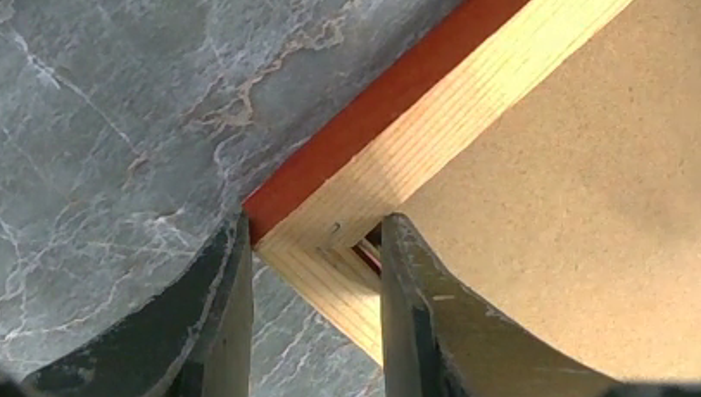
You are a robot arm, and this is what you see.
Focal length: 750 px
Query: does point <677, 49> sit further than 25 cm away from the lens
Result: no
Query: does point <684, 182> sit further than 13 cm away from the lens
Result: yes
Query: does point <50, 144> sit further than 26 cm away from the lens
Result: no
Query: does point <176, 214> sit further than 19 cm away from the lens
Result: no
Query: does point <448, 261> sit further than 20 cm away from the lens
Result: no
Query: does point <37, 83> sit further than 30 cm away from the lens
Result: no
